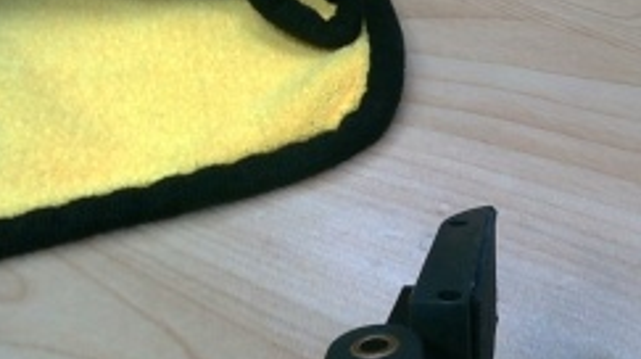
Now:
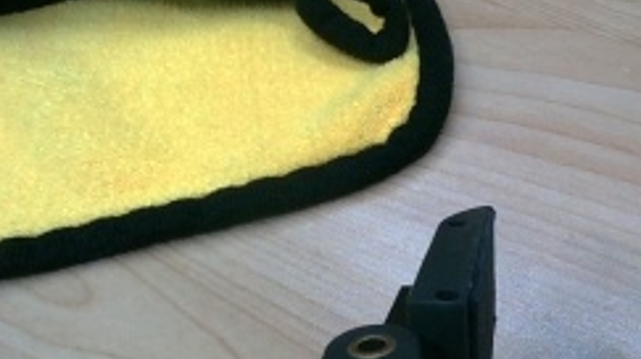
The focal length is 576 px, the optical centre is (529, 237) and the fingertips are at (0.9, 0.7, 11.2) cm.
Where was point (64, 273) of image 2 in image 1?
out of view
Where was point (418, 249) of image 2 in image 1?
[370, 235]
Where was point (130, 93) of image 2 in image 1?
[66, 81]
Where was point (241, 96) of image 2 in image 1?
[186, 84]
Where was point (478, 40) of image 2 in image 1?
[428, 30]
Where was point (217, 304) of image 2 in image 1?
[164, 295]
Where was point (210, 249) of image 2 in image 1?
[154, 238]
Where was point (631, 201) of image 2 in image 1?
[582, 185]
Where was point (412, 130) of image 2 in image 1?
[364, 117]
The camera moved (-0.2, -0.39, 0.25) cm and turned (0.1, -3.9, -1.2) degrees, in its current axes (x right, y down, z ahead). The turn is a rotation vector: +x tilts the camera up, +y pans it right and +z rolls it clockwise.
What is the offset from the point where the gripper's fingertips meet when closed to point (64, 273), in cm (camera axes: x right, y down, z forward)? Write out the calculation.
Same point in image 1: out of view, so can't triangulate
Depth by eye ≈ 13.0 cm
Right of the camera = (x - centre x) * depth / focal length = (64 - 529) * 13.0 / 576 = -10.5 cm
Down from the camera = (y - centre y) * depth / focal length = (273 - 237) * 13.0 / 576 = 0.8 cm
Offset = (right, down, depth) - fingertips = (-10.5, 0.8, 13.0) - (0.9, 0.7, 11.2) = (-11.4, 0.1, 1.8) cm
If I closed now, would that point be between the fingertips? no
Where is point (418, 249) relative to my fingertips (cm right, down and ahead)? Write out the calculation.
Same point in image 1: (370, 235)
Lens distortion: small
With the camera's turn undone = (370, 235) rotated by (-0.1, 3.9, 1.2) degrees = (412, 233)
Disparity in y = 233 - 249 = -16 px
Pixels from centre = 233 - 237 = -4 px
Depth = (focal length * move down - pixels from centre * move ahead) / disparity = (576 * (-0.39) - (-4) * 0.25) / (-16) = (-224.64 - (-1)) / (-16) = -223.64 / (-16) = 14.0 cm
Right of the camera = (x - centre x) * depth / focal length = (418 - 529) * 14.0 / 576 = -2.7 cm
Down from the camera = (y - centre y) * depth / focal length = (249 - 237) * 14.0 / 576 = 0.3 cm
Offset = (right, down, depth) - fingertips = (-2.7, 0.3, 14.0) - (0.9, 0.7, 11.2) = (-3.6, -0.4, 2.8) cm
If I closed now, would that point be between the fingertips? no
